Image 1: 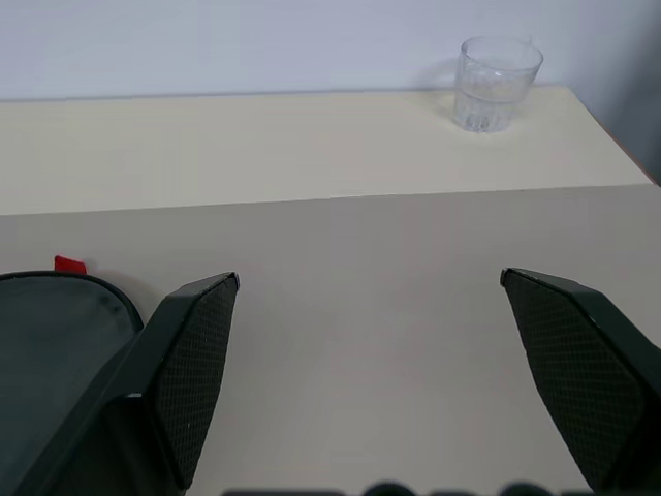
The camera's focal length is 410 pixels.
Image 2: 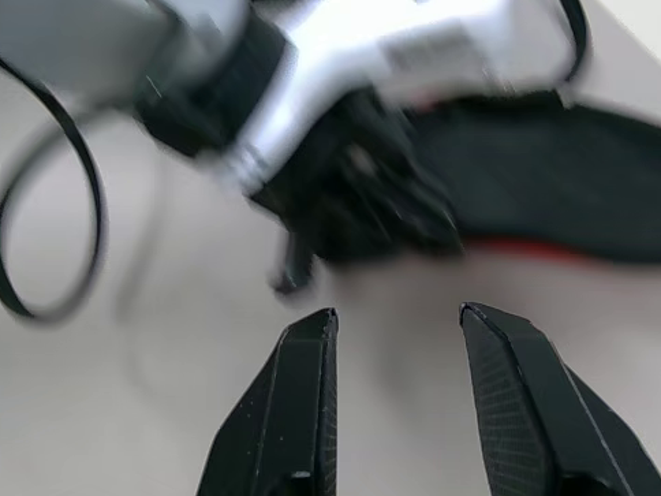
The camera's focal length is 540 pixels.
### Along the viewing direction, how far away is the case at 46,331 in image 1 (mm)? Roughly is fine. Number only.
276

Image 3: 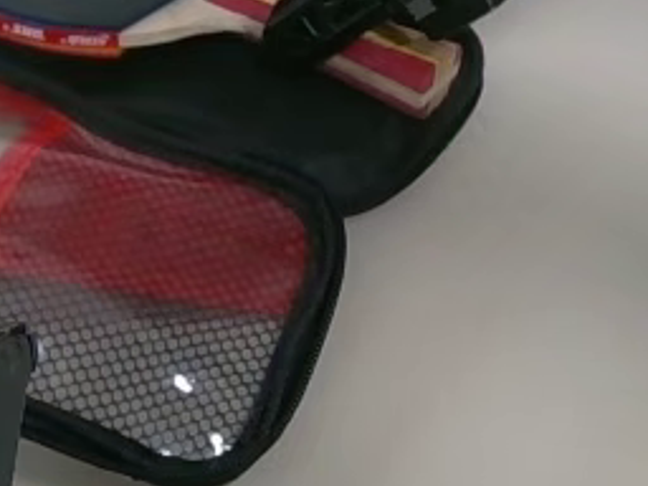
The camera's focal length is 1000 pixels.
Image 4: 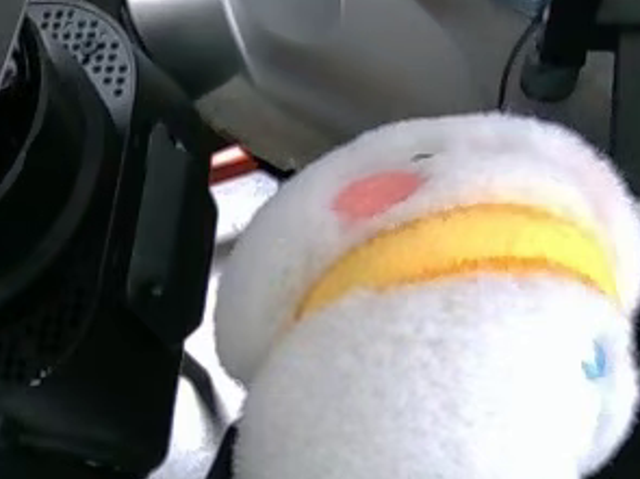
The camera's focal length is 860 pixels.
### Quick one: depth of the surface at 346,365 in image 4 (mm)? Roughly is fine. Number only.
62

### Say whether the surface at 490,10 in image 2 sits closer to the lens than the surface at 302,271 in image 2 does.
yes

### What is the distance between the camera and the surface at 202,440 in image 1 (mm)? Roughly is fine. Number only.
78

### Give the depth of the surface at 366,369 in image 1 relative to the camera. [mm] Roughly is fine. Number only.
271

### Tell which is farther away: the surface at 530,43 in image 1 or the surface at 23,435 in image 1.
surface at 530,43 in image 1

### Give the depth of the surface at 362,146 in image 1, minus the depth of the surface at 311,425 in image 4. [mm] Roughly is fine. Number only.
386

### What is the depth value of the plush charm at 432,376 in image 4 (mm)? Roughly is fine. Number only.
60

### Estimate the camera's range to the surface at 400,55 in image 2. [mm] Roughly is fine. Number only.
171

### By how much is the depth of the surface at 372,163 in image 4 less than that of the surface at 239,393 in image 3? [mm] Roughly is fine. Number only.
194

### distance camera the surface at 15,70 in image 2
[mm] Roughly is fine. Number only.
164

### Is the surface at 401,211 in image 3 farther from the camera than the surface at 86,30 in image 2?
yes

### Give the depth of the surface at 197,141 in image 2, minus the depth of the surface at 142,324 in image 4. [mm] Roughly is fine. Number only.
-53

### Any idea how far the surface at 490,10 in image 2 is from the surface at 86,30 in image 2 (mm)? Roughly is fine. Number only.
114

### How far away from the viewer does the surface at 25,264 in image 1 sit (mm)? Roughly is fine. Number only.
319

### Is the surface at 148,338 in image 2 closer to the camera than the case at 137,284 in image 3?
yes

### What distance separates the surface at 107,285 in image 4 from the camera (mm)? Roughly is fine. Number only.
218

